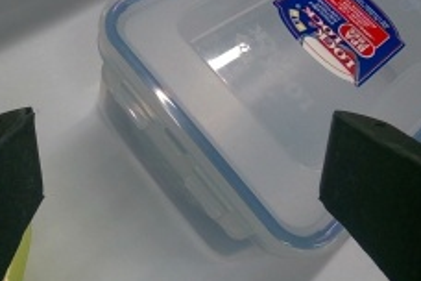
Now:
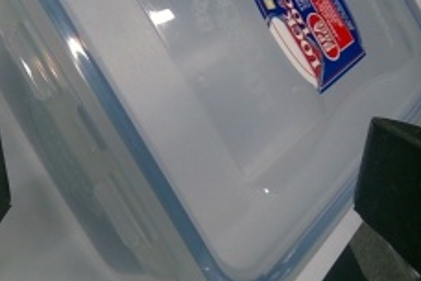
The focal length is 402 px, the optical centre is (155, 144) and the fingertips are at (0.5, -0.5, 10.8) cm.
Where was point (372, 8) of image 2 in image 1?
[410, 2]
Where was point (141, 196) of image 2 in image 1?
[215, 181]
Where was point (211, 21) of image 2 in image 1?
[251, 52]
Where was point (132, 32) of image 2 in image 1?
[193, 73]
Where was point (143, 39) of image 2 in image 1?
[202, 76]
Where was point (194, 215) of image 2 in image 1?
[257, 190]
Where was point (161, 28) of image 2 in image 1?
[214, 66]
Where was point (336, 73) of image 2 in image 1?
[374, 66]
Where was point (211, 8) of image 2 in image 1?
[250, 43]
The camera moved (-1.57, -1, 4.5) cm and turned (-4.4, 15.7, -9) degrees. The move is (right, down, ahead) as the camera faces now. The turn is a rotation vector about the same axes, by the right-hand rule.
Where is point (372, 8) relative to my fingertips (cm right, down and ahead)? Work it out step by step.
Same point in image 1: (410, 2)
Lens distortion: small
With the camera's turn undone = (410, 2) rotated by (4.4, -15.7, 9) degrees = (298, 17)
Parallax in x = 298 - 372 = -74 px
Pixels from centre = 298 - 155 = 143 px
Depth = (focal length * move right - pixels from centre * move ahead) / parallax = (402 * (-1.57) - 143 * 4.5) / (-74) = (-631.14 - 643.5) / (-74) = -1274.64 / (-74) = 17.2 cm
Right of the camera = (x - centre x) * depth / focal length = (372 - 155) * 17.2 / 402 = 9.3 cm
Down from the camera = (y - centre y) * depth / focal length = (8 - 144) * 17.2 / 402 = -5.8 cm
Offset = (right, down, depth) - fingertips = (9.3, -5.8, 17.2) - (0.5, -0.5, 10.8) = (8.8, -5.3, 6.4) cm
Between the fingers? no
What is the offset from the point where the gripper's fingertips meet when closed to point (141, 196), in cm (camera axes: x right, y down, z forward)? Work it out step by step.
Same point in image 1: (215, 181)
Lens distortion: small
With the camera's turn undone = (215, 181) rotated by (4.4, -15.7, 9) degrees = (100, 150)
Parallax in y = 150 - 196 = -46 px
Pixels from centre = 150 - 144 = 6 px
Depth = (focal length * move down - pixels from centre * move ahead) / parallax = (402 * (-1) - 6 * 4.5) / (-46) = (-402 - 27) / (-46) = -429 / (-46) = 9.3 cm
Right of the camera = (x - centre x) * depth / focal length = (141 - 155) * 9.3 / 402 = -0.3 cm
Down from the camera = (y - centre y) * depth / focal length = (196 - 144) * 9.3 / 402 = 1.2 cm
Offset = (right, down, depth) - fingertips = (-0.3, 1.2, 9.3) - (0.5, -0.5, 10.8) = (-0.8, 1.7, -1.5) cm
Between the fingers? maybe
